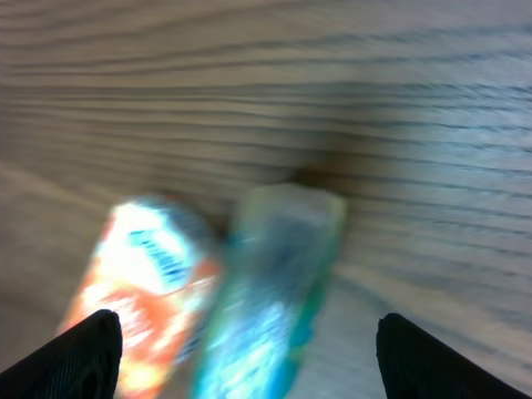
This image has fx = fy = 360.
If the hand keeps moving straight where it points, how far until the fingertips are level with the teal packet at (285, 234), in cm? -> 1.5 centimeters
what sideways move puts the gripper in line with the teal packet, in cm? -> 0.9 centimeters right
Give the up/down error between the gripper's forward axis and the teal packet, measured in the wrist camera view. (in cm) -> 2.0 centimeters up
